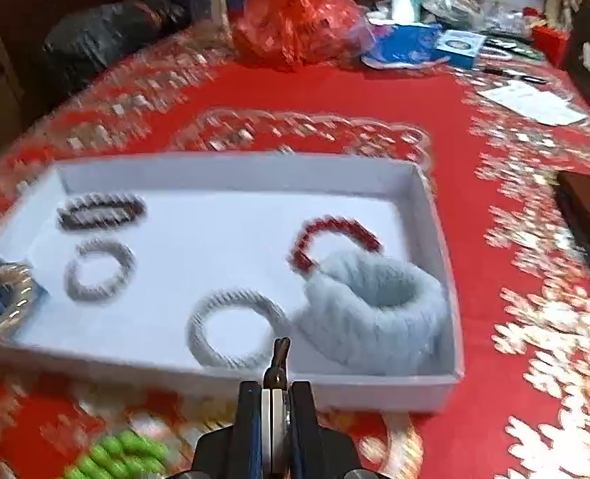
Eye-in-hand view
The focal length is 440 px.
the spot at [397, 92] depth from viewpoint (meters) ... 0.58
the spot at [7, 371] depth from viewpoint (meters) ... 0.24
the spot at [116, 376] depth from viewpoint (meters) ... 0.23
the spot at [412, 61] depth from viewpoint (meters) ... 0.66
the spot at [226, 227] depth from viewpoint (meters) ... 0.34
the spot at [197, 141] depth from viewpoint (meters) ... 0.47
